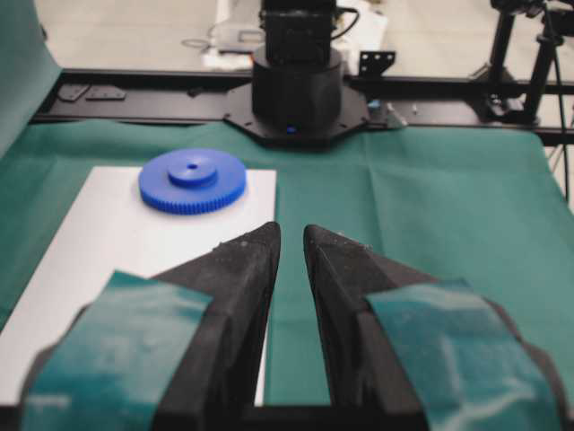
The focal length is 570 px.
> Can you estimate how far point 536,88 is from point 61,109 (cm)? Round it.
roughly 74cm
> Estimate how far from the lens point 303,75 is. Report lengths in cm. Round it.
Close to 76cm.
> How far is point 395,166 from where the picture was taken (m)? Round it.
Estimated at 0.74m.
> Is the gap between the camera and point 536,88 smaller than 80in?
Yes.
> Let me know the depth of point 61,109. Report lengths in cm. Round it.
Estimated at 89cm.
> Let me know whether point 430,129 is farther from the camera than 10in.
Yes.
